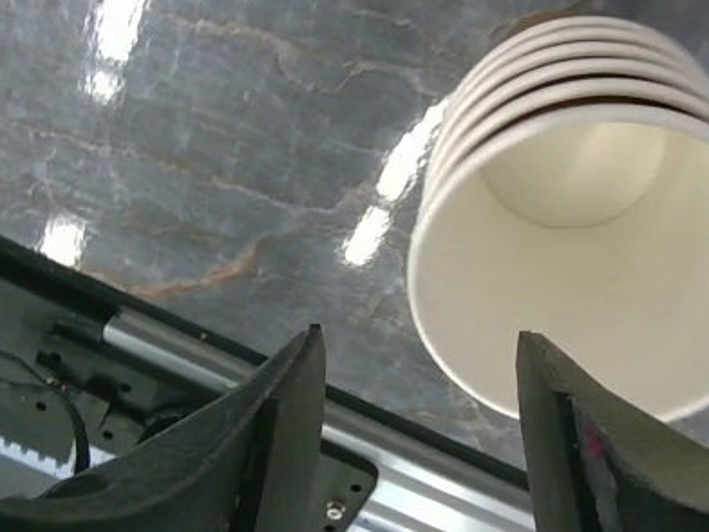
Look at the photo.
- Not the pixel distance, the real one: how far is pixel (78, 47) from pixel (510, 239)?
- 21.2 cm
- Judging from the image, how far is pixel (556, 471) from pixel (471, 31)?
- 22.3 cm
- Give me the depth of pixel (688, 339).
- 17.8 cm
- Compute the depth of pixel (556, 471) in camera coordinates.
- 10.2 cm
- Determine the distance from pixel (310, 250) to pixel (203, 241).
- 5.4 cm
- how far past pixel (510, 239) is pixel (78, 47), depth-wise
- 8.8 cm
